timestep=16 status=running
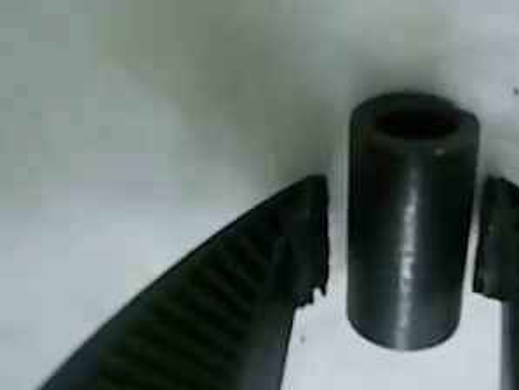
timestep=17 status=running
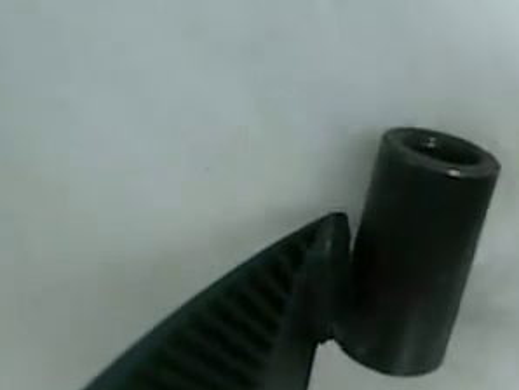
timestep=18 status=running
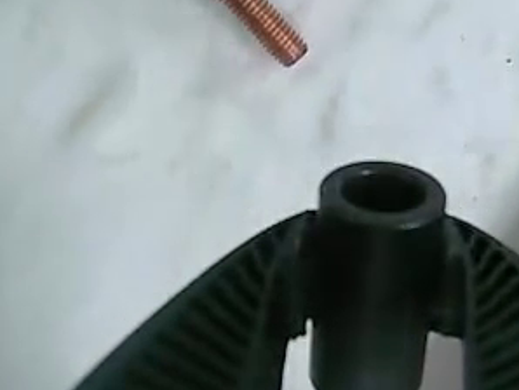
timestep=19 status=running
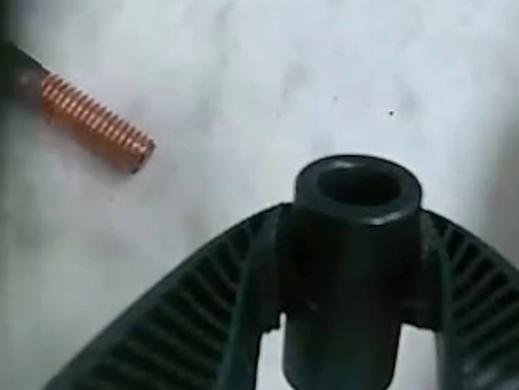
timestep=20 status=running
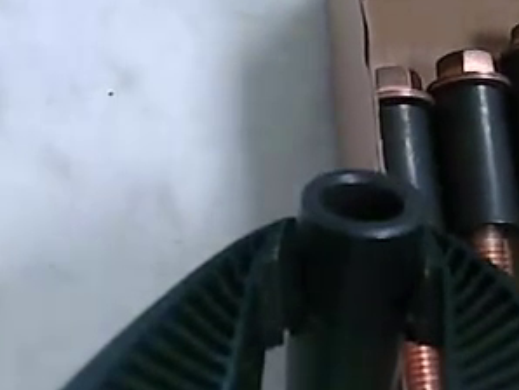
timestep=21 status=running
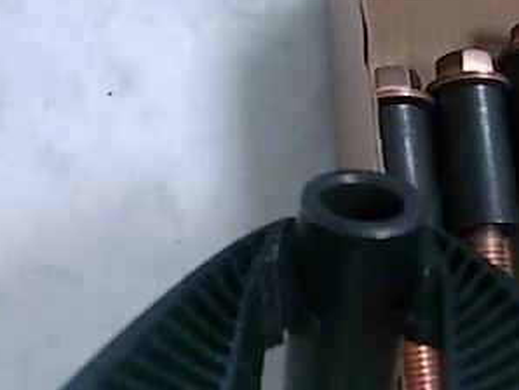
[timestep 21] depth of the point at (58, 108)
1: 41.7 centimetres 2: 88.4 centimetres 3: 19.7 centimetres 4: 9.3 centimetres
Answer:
3
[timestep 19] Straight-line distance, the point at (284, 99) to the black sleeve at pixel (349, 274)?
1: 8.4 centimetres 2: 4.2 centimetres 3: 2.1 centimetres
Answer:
1
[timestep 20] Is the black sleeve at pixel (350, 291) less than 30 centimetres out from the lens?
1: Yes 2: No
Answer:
1
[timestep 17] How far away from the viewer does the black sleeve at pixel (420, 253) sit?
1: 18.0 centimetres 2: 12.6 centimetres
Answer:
2
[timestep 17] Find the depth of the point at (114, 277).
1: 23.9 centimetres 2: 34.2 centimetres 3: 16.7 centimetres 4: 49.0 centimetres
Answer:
3
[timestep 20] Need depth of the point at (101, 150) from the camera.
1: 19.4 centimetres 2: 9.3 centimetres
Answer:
1
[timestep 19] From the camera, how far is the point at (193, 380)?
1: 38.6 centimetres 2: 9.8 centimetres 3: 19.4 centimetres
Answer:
2
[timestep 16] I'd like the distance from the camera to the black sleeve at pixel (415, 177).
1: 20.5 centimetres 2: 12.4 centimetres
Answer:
2
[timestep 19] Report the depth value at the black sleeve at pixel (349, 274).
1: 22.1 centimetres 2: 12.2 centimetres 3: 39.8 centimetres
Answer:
2
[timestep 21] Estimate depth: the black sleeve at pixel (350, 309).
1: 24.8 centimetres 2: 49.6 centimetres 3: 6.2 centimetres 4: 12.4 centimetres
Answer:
4
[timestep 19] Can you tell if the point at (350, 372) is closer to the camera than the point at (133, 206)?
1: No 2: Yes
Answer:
2
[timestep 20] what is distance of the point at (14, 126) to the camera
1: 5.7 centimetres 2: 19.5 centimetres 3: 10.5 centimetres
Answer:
2
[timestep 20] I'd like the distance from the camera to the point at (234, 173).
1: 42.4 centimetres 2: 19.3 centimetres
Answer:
2
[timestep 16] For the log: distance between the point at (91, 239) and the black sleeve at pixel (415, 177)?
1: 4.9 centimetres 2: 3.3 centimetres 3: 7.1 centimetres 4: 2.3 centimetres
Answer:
3
